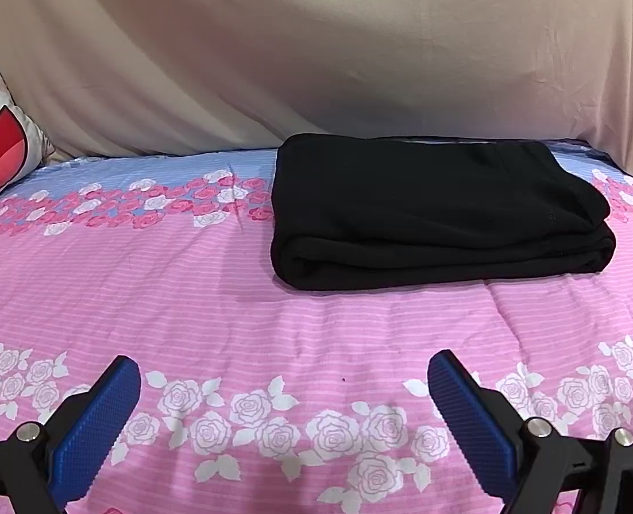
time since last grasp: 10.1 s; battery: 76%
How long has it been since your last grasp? 10.1 seconds.
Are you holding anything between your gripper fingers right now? No, they're open and empty.
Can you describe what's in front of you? A folded black cloth item lies on a pink sheet printed with roses, with a blue band toward the back. Beige fabric hangs behind it, and part of a red and white item shows at the left edge. My two blue-padded gripper fingers are open in the foreground.
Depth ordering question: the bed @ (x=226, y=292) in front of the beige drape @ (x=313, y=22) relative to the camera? Yes
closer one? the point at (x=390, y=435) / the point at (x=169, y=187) The point at (x=390, y=435)
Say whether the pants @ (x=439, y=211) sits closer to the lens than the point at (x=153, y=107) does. Yes
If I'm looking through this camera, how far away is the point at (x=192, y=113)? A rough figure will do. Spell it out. Forty-four centimetres
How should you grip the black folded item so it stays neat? Pinch all its layers together and lift slowly.
